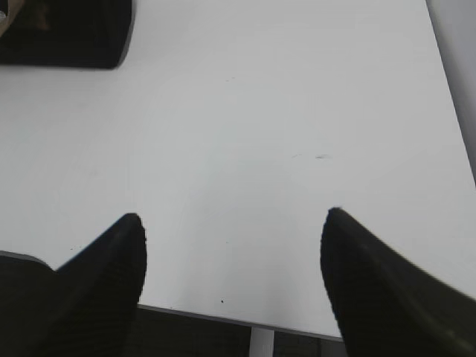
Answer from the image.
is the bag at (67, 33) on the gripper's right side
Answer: Nope.
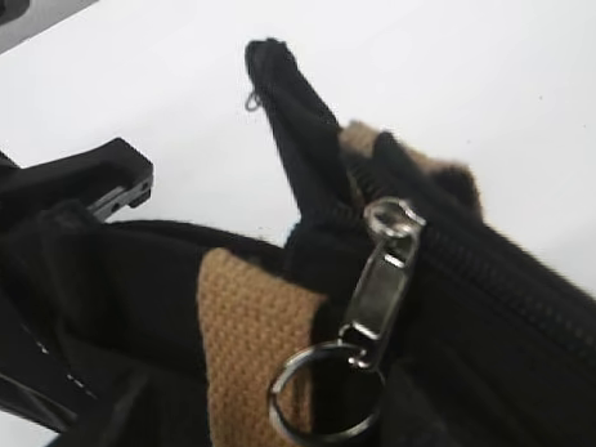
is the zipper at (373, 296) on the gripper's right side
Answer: Yep.
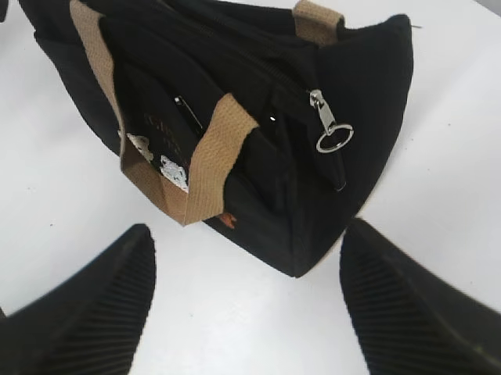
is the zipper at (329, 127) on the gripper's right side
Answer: Yep.
